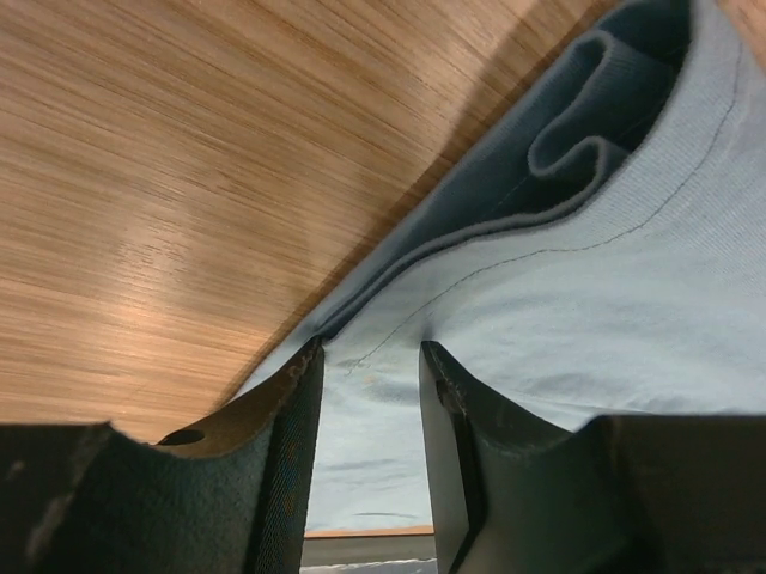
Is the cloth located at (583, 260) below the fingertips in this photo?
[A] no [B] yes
[A] no
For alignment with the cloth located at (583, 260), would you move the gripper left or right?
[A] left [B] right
[B] right
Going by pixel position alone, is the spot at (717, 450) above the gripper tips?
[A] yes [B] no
[B] no
